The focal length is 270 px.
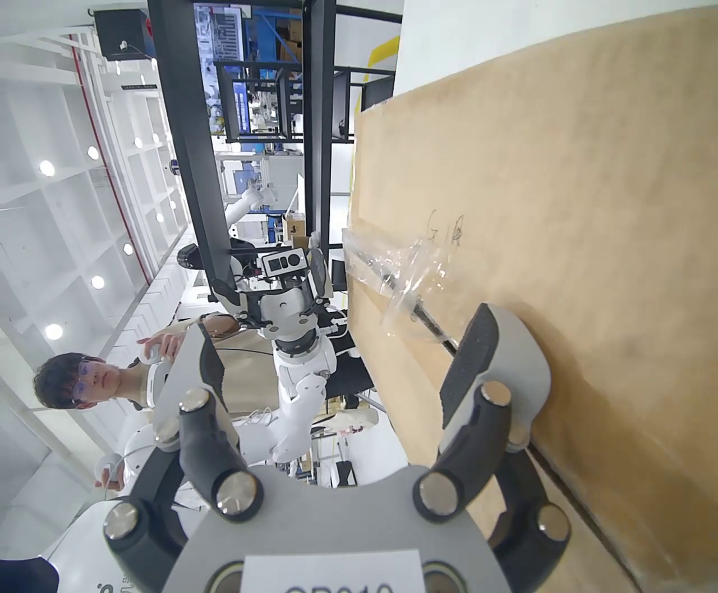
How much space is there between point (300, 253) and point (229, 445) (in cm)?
33.7

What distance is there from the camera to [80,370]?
0.847 metres

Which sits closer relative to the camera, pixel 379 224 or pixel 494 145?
pixel 494 145

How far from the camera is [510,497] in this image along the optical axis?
69 millimetres

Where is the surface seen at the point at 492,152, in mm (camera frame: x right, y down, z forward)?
(52, -52, 95)

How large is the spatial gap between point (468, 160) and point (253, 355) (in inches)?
40.96

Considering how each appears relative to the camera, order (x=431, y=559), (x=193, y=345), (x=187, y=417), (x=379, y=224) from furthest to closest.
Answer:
(x=379, y=224), (x=193, y=345), (x=187, y=417), (x=431, y=559)

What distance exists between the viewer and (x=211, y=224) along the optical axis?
753 millimetres

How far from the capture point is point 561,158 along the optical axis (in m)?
0.071

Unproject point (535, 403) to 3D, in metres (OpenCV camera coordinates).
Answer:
(0.052, 0.030, 0.074)

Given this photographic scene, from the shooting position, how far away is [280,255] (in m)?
0.387

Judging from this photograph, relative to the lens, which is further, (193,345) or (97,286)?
(97,286)

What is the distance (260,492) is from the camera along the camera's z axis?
55mm

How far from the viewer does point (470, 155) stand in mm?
107

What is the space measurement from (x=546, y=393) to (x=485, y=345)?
0.066 feet

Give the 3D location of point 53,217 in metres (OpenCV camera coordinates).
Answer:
(-3.942, -1.075, 3.332)

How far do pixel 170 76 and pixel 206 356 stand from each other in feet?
2.365

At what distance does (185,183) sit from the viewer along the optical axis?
0.624m

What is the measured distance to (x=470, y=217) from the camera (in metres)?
0.112

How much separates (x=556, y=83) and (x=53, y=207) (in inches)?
208.35

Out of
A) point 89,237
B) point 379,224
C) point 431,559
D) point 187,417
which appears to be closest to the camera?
point 431,559

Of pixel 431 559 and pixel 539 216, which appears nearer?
pixel 431 559

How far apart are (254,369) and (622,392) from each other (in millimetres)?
1068
